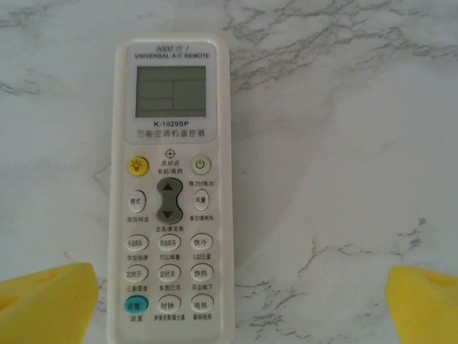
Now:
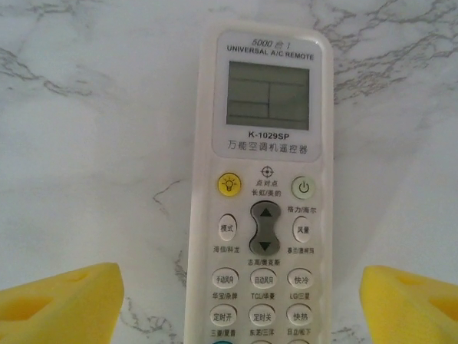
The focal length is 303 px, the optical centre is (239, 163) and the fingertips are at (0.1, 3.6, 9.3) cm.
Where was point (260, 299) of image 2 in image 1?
[168, 259]
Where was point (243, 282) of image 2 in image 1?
[152, 246]
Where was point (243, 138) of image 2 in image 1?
[149, 128]
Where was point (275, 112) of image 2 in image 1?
[178, 104]
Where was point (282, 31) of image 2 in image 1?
[182, 37]
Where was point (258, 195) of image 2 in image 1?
[163, 173]
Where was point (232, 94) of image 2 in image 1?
[142, 92]
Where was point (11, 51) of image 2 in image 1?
out of view
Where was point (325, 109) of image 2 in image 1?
[220, 98]
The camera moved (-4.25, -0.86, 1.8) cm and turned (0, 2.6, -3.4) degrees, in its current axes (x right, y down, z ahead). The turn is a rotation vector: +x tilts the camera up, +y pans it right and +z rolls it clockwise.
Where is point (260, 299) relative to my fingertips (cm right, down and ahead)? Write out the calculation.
Match in image 1: (168, 259)
Lens distortion: small
Without the rotation = (168, 259) rotated by (0, -2.6, 3.4) degrees = (148, 255)
Disparity in x = 148 - 260 = -112 px
Pixels from centre = 148 - 239 = -91 px
Depth = (focal length × move right - pixels from centre × move ahead) / disparity = (303 × (-4.25) - (-91) × 1.8) / (-112) = (-1287.75 - (-163.8)) / (-112) = -1123.95 / (-112) = 10.0 cm
Right of the camera = (x - centre x) × depth / focal length = (260 - 239) × 10.0 / 303 = 0.7 cm
Down from the camera = (y - centre y) × depth / focal length = (299 - 163) × 10.0 / 303 = 4.5 cm
From the fingertips = (right, down, depth) - fingertips = (0.7, 4.5, 10.0) - (0.1, 3.6, 9.3) = (0.6, 0.9, 0.7) cm
Is that point where the fingertips would close? maybe
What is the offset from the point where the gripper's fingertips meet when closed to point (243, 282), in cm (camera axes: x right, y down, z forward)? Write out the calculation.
Match in image 1: (152, 246)
Lens distortion: small
Without the rotation = (152, 246) rotated by (0, -2.6, 3.4) degrees = (132, 241)
Disparity in x = 132 - 243 = -111 px
Pixels from centre = 132 - 239 = -107 px
Depth = (focal length × move right - pixels from centre × move ahead) / disparity = (303 × (-4.25) - (-107) × 1.8) / (-111) = (-1287.75 - (-192.6)) / (-111) = -1095.15 / (-111) = 9.9 cm
Right of the camera = (x - centre x) × depth / focal length = (243 - 239) × 9.9 / 303 = 0.1 cm
Down from the camera = (y - centre y) × depth / focal length = (282 - 163) × 9.9 / 303 = 3.9 cm
From the fingertips = (right, down, depth) - fingertips = (0.1, 3.9, 9.9) - (0.1, 3.6, 9.3) = (0.0, 0.3, 0.6) cm
Is that point where the fingertips would close? yes
